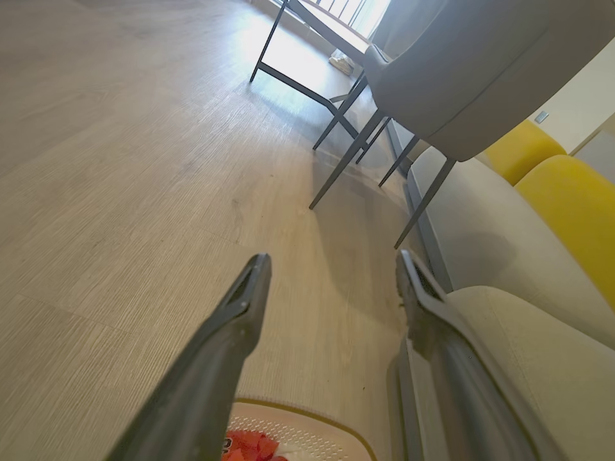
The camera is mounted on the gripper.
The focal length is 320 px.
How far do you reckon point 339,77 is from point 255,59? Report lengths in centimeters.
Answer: 98.4
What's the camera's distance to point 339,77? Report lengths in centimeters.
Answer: 268.7
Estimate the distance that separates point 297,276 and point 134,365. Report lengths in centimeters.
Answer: 42.0
